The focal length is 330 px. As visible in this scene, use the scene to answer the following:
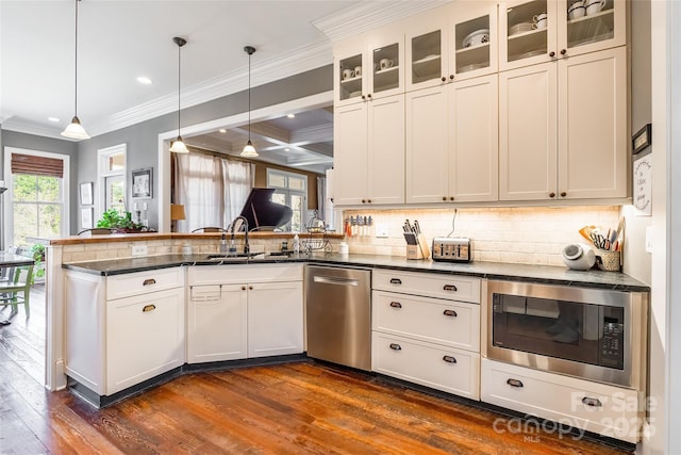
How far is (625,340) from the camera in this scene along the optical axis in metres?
1.75

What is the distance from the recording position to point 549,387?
6.38 feet

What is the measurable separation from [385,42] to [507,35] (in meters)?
0.96

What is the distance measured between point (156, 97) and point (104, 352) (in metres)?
4.01

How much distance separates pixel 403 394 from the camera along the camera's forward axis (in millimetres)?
2377

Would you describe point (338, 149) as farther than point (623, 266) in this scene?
Yes

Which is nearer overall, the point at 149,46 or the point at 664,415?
the point at 664,415

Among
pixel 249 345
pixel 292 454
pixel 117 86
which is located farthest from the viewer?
pixel 117 86

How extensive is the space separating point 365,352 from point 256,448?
3.48 feet

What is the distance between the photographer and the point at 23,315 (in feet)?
14.0

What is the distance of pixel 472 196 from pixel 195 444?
7.82ft

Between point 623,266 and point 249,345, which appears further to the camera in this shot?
point 249,345

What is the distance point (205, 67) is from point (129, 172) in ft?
8.82

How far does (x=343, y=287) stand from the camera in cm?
270

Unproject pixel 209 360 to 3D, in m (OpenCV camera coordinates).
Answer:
(-1.08, 1.09, 2.73)

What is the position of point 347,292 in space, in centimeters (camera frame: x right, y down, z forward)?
(6, 52, 268)

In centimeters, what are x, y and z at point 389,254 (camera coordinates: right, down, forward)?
(47, 25, 317)

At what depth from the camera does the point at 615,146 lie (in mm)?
2027

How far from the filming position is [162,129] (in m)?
5.10

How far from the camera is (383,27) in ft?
9.37

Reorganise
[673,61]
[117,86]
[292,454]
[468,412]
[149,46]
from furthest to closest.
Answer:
1. [117,86]
2. [149,46]
3. [468,412]
4. [292,454]
5. [673,61]

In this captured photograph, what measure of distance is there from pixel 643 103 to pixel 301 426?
2659 mm

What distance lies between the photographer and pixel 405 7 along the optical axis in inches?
106
